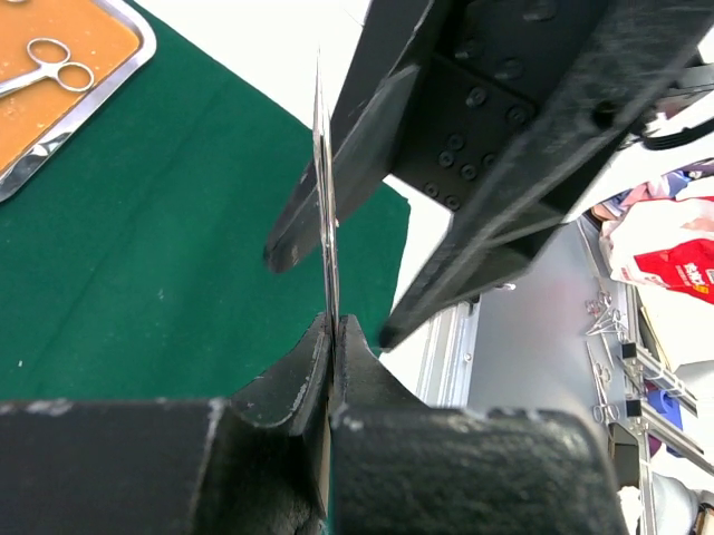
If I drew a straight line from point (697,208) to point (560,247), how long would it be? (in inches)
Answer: Looks like 9.3 in.
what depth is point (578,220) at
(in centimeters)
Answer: Approximately 92.0 cm.
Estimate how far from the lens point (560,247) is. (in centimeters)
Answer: I'd say 83.7 cm.
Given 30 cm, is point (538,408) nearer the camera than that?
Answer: No
